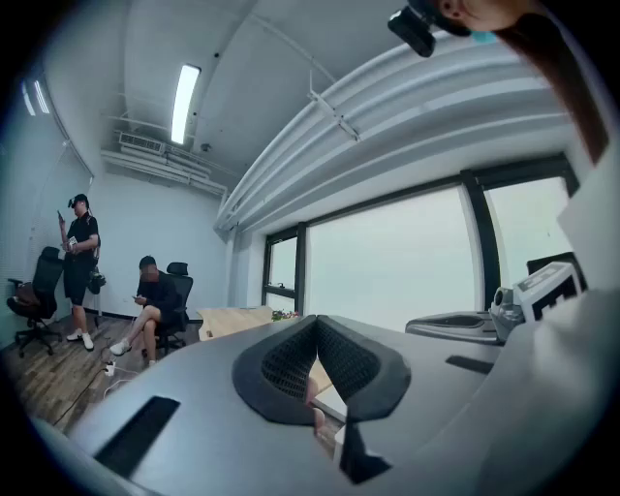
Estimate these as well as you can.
Prompt: How far away does pixel (265,247) sit from the point where this was shot? Tell me briefly.
Response: The distance from the camera to pixel (265,247) is 2.37 m.

Prompt: Let me check the distance from pixel (259,310) to pixel (265,247). Tell me briefly.
Response: The segment joining pixel (259,310) and pixel (265,247) has a length of 1.19 m.

Prompt: How far away from the viewer does pixel (250,149) sit? Tell me briefly.
Response: The camera is separated from pixel (250,149) by 2.20 m.

Prompt: From the camera, how far is pixel (223,212)? Tell me briefly.
Response: Looking through the camera, pixel (223,212) is about 1.99 m away.

